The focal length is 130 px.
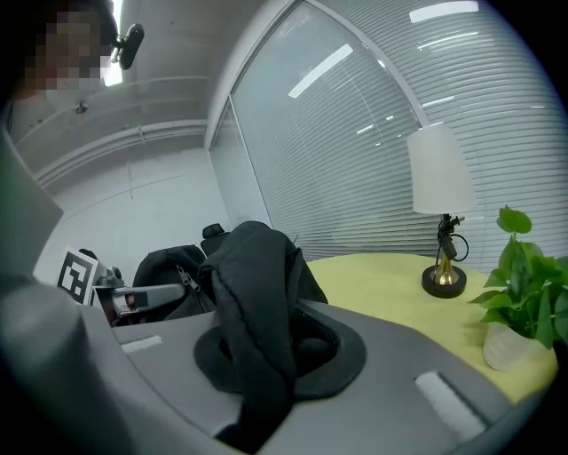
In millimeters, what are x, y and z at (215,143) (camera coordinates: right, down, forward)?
(-996, -1209, 1612)

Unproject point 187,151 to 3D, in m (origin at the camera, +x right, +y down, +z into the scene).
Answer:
(-1.681, -1.324, 1.840)

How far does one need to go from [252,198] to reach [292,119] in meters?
0.776

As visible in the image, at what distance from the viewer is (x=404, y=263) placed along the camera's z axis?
391mm

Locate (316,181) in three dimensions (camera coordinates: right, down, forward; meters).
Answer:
(0.172, -0.250, 0.696)

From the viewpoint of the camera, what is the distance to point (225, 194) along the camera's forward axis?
1797 mm

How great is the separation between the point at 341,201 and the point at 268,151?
63.2cm

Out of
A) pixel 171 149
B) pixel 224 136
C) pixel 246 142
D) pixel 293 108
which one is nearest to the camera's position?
pixel 293 108

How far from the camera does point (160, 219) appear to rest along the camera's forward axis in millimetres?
1576

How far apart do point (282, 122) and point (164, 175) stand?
2119 mm

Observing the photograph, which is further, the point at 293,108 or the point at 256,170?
the point at 256,170

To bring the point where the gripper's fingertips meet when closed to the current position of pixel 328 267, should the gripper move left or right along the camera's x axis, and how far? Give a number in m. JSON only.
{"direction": "right", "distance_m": 0.215}

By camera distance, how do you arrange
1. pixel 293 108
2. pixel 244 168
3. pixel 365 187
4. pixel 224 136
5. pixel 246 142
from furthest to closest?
pixel 224 136
pixel 244 168
pixel 246 142
pixel 293 108
pixel 365 187

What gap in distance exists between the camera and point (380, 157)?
432mm

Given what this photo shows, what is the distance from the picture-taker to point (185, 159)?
71.39 inches

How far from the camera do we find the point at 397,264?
407 millimetres

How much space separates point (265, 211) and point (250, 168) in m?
0.410

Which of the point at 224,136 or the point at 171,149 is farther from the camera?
the point at 171,149

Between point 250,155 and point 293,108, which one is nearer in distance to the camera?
point 293,108

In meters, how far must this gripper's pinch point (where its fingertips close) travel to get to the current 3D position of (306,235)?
0.785

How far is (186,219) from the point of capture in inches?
70.52

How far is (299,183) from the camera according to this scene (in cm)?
78.6

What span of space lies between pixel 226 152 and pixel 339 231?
4.984ft

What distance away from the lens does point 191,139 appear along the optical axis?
1.881 meters

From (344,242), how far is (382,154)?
17.87 inches

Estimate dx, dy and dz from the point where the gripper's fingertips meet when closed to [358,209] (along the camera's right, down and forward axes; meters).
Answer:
(0.352, -0.139, 0.466)

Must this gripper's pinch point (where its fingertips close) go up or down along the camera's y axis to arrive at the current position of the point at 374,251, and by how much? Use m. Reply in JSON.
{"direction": "down", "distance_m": 0.058}
